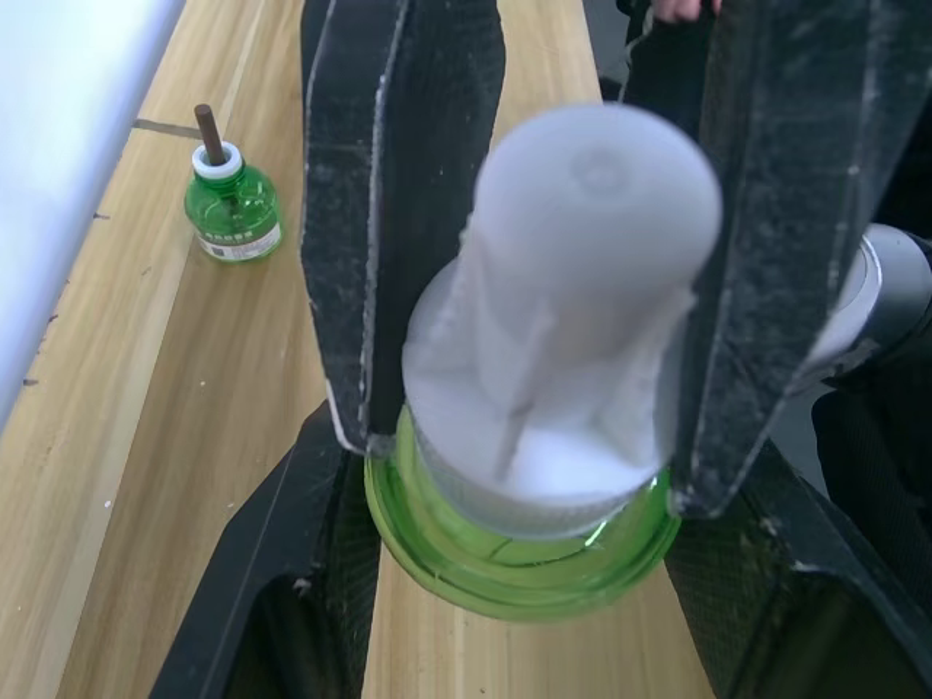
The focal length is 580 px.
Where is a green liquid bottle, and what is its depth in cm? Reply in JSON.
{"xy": [230, 203], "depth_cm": 26.8}
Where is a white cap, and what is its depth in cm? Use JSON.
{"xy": [574, 423], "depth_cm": 5.5}
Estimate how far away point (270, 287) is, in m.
0.286
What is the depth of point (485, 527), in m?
0.062
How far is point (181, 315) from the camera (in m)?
0.274
